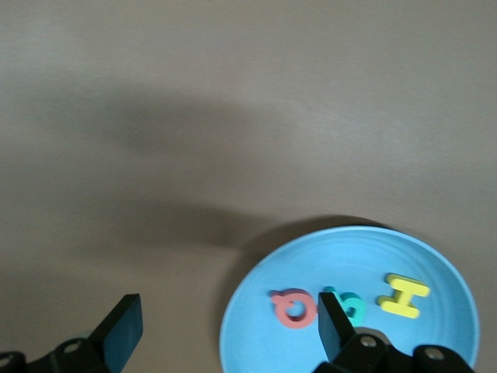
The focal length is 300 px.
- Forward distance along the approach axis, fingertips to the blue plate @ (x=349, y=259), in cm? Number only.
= 7.1
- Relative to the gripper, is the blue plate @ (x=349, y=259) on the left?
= No
